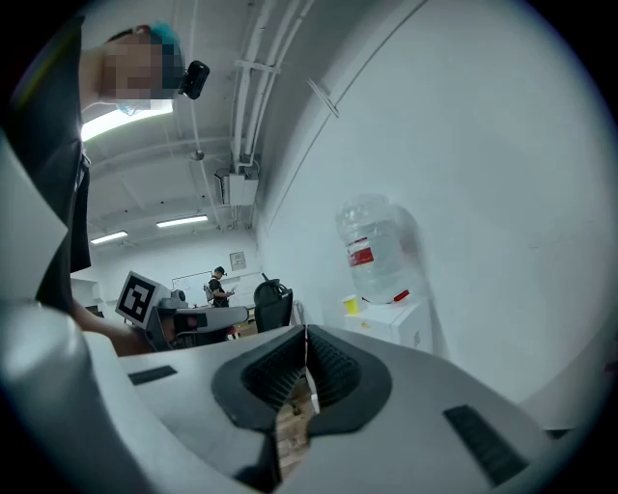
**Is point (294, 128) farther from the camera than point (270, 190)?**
no

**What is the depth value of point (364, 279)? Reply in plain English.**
Maybe 0.58 m.

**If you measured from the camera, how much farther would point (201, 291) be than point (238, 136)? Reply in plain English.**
Something like 2.01 m.

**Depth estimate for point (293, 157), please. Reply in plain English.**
Maybe 1.48 m.

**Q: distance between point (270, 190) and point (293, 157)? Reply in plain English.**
I get 1.03 m.

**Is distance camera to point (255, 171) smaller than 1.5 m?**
no

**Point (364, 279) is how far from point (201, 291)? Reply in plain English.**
That's roughly 4.33 m.

